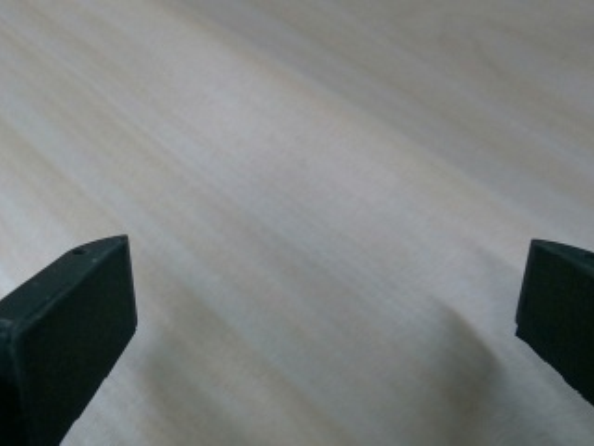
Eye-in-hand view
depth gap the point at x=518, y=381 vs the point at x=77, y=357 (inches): 1.5
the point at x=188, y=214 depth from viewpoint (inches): 4.8
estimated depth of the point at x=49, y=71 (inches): 5.9
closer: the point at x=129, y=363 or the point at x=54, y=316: point at x=54, y=316
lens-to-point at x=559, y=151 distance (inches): 5.4
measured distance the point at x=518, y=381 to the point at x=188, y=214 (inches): 4.0
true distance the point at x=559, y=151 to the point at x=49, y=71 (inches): 7.3
